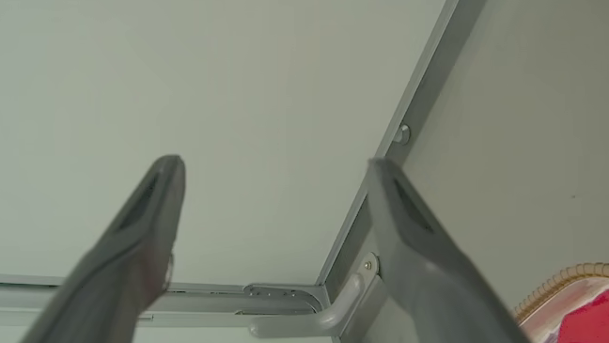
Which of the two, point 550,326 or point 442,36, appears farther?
point 442,36

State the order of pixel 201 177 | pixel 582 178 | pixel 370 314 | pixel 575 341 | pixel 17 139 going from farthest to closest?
1. pixel 370 314
2. pixel 201 177
3. pixel 17 139
4. pixel 582 178
5. pixel 575 341

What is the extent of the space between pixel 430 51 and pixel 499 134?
168 mm

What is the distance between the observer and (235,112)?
2.393ft

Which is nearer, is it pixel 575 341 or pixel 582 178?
pixel 575 341

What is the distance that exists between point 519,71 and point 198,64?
1.488ft

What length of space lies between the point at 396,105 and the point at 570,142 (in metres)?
0.28

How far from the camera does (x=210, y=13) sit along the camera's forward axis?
0.62 meters

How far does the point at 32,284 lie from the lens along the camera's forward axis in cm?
83.4

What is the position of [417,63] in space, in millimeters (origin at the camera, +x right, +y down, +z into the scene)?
(182, -175, 751)

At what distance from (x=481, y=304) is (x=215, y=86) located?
25.85 inches

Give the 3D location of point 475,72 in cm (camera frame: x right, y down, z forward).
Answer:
(26.7, -15.6, 74.0)

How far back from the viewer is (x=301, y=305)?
983 millimetres

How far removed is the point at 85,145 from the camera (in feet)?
2.29

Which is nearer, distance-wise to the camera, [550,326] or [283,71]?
[550,326]

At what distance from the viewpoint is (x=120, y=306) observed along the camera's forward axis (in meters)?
0.07

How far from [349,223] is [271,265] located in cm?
18.6

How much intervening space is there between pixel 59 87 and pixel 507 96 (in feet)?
2.11

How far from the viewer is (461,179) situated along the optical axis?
0.75 metres

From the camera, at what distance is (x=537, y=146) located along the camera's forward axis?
2.035 feet

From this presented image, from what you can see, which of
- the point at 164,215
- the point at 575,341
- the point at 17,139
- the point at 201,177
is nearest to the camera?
the point at 164,215

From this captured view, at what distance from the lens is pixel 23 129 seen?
0.65 metres

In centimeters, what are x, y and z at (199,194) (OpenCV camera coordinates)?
(-18.7, 4.2, 81.4)
